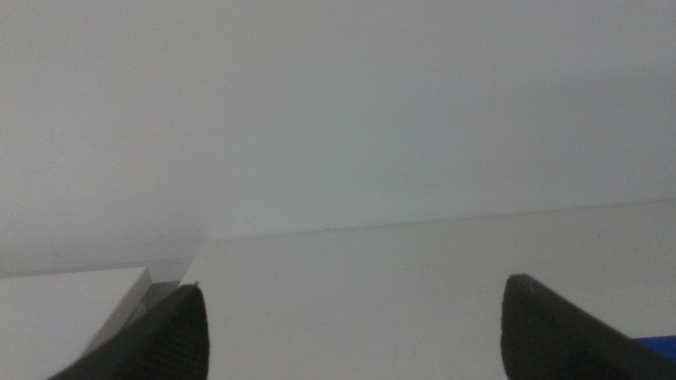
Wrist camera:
Looking through the camera, the surface at (x=541, y=167) is about 24.7 inches away.
The depth of the surface at (x=470, y=257) is 21.9 inches.
Looking through the camera, the surface at (x=257, y=73) is about 23.2 inches away.
The camera is separated from the surface at (x=544, y=187) by 25.2 inches.
The range from the camera to the surface at (x=430, y=288) is 19.9 inches.
Straight-line distance, the surface at (x=470, y=257) to the surface at (x=604, y=125): 9.7 inches.
